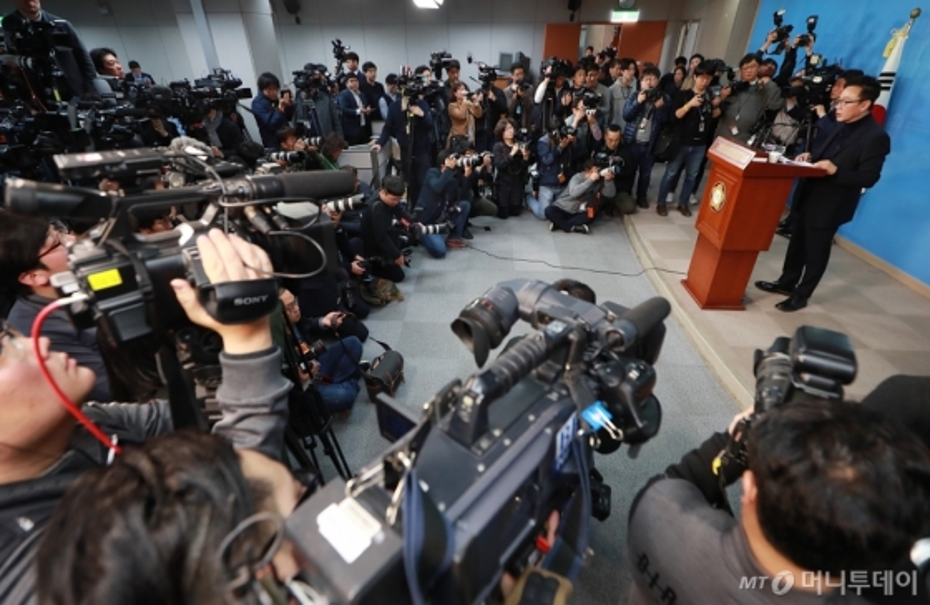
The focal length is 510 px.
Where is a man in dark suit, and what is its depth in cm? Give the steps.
Position in the image: (832, 191)
Opposite edges: (784, 309), (877, 80)
Size in the image = sqrt((877 - 784)^2 + (309 - 80)^2) = 247 px
Physical size ≈ 166.7 cm
Distance = focal length * physical size / size in the image = 510 * 166.7 / 247 = 344.2 cm
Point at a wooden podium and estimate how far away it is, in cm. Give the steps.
Position in the image: (736, 221)
Opposite edges: (706, 308), (761, 152)
Size in the image = sqrt((761 - 706)^2 + (308 - 152)^2) = 165 px
Physical size ≈ 114.5 cm
Distance = focal length * physical size / size in the image = 510 * 114.5 / 165 = 353.9 cm
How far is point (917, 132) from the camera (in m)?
4.280
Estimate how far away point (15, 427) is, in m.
1.332
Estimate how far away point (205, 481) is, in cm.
118.8
